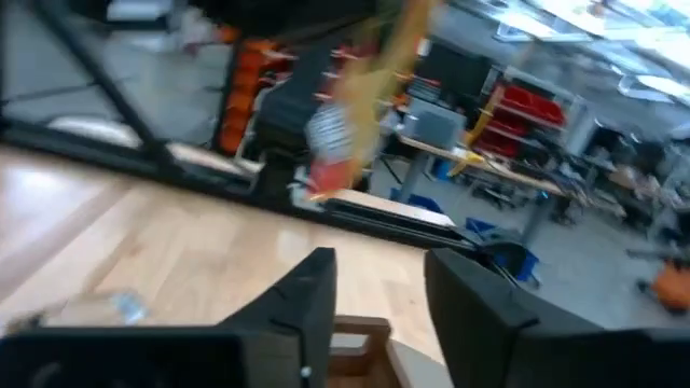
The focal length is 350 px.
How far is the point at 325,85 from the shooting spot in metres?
0.46

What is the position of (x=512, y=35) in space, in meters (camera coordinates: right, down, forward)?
(1.987, -1.919, 4.127)

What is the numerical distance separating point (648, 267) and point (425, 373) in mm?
4977

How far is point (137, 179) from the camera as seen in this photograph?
17.79 inches

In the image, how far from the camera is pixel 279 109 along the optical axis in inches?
18.02

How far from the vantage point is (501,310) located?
0.06 m

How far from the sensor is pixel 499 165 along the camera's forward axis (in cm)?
235.4

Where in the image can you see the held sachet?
(356,108)

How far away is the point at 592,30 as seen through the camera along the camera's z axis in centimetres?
396.8

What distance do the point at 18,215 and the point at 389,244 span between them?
0.43 meters

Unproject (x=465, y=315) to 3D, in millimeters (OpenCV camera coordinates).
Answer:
(26, 26, 76)

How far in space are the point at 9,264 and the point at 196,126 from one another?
8.646ft

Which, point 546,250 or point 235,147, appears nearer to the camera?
point 235,147

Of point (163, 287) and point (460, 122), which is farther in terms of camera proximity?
point (460, 122)

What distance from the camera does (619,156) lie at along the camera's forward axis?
4.38 m

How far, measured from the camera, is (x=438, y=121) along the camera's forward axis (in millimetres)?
2085

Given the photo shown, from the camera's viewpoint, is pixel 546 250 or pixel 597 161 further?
pixel 597 161

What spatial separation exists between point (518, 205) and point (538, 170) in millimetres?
1888
